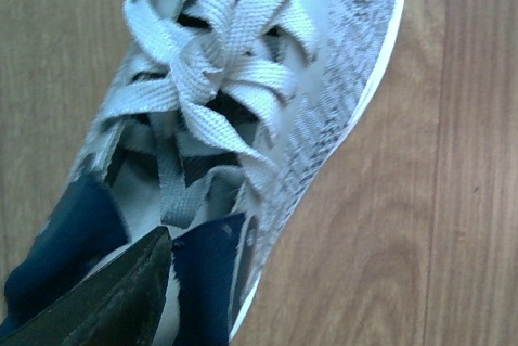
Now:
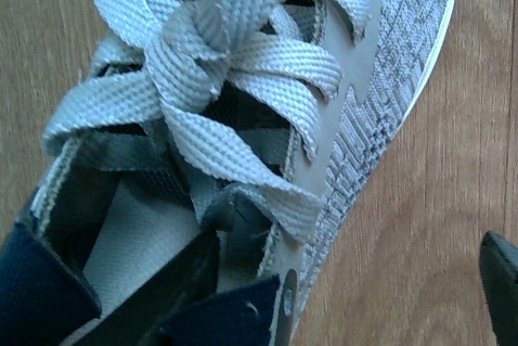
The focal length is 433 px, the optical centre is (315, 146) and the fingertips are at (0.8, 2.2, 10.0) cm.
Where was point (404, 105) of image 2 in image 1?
[349, 112]
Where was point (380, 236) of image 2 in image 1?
[333, 220]
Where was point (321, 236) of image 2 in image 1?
[279, 205]
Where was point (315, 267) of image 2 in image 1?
[275, 230]
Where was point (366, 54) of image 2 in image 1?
[317, 73]
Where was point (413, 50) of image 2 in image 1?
[356, 71]
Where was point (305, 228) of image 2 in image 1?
[267, 186]
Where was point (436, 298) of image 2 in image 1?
[377, 273]
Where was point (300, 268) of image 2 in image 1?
[261, 220]
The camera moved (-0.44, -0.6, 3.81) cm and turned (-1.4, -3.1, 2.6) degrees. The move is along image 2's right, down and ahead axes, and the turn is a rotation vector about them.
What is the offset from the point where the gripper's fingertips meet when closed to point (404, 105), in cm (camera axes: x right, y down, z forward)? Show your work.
Match in image 1: (349, 112)
Lens distortion: small
With the camera's turn undone = (349, 112) rotated by (1.4, 3.1, -2.6) degrees = (371, 99)
Parallax in x = 371 − 404 = -33 px
Pixels from centre = 371 − 315 = 56 px
Depth = (focal length × move right − pixels from centre × move ahead) ÷ parallax = (433 × (-0.44) − 56 × 3.81) ÷ (-33) = (-190.52 − 213.36) ÷ (-33) = -403.88 ÷ (-33) = 12.2 cm
Right of the camera = (x − centre x) × depth ÷ focal length = (404 − 315) × 12.2 ÷ 433 = 2.5 cm
Down from the camera = (y − centre y) × depth ÷ focal length = (105 − 146) × 12.2 ÷ 433 = -1.2 cm
From the fingertips = (right, down, depth) − fingertips = (2.5, -1.2, 12.2) − (0.8, 2.2, 10.0) = (1.7, -3.4, 2.2) cm
Is that point where the fingertips would close? no
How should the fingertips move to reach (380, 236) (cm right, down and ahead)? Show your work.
Match in image 1: (333, 220)
Lens distortion: small
With the camera's turn undone = (333, 220) rotated by (1.4, 3.1, -2.6) degrees = (360, 208)
Parallax in y = 208 − 236 = -28 px
Pixels from centre = 208 − 146 = 62 px
Depth = (focal length × move down − pixels from centre × move ahead) ÷ parallax = (433 × (-0.6) − 62 × 3.81) ÷ (-28) = (-259.8 − 236.22) ÷ (-28) = -496.02 ÷ (-28) = 17.7 cm
Right of the camera = (x − centre x) × depth ÷ focal length = (380 − 315) × 17.7 ÷ 433 = 2.7 cm
Down from the camera = (y − centre y) × depth ÷ focal length = (236 − 146) × 17.7 ÷ 433 = 3.7 cm
From the fingertips = (right, down, depth) − fingertips = (2.7, 3.7, 17.7) − (0.8, 2.2, 10.0) = (1.9, 1.5, 7.7) cm
Is that point where the fingertips would close? no
